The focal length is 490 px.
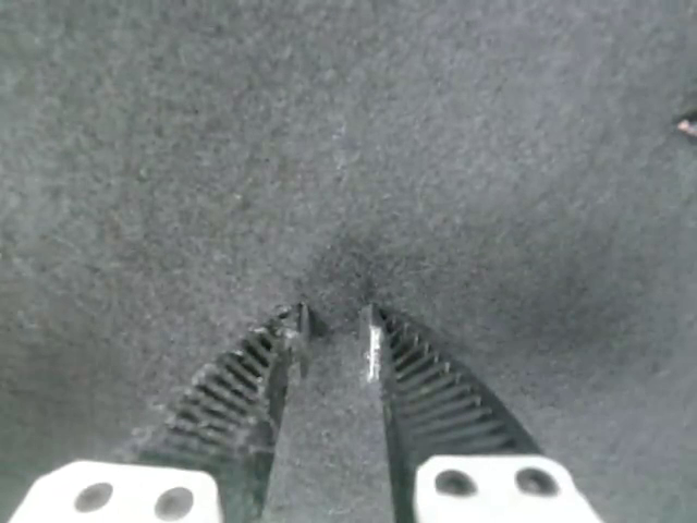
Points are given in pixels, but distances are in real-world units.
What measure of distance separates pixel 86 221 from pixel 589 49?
10.7cm

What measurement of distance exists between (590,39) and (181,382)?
117 millimetres

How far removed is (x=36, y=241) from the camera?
110 mm

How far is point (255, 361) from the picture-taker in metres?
0.10

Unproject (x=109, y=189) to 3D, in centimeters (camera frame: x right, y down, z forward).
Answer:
(-4.9, -1.4, 10.5)

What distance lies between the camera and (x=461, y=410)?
0.280 feet

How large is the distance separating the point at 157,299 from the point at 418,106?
7.2cm

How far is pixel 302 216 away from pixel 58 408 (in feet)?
0.28

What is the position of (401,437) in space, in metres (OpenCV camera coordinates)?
(0.010, 0.030, 0.081)

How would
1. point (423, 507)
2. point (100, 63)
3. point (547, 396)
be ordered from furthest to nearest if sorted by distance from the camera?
point (547, 396) → point (100, 63) → point (423, 507)

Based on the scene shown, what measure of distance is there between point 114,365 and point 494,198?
98 mm

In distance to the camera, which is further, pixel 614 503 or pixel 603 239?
pixel 614 503

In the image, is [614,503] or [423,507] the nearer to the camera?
[423,507]

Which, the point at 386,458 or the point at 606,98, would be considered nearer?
the point at 606,98

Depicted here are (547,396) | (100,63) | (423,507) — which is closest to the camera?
(423,507)

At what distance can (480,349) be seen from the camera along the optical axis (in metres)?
0.12

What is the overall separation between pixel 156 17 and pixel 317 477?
0.12m

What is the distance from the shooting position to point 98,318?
118mm

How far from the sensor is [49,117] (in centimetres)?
9.9

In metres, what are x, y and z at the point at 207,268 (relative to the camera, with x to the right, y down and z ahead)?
(-0.030, 0.003, 0.111)

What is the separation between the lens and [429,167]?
101 mm

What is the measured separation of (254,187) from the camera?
0.10 meters

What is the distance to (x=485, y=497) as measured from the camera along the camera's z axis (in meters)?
0.07
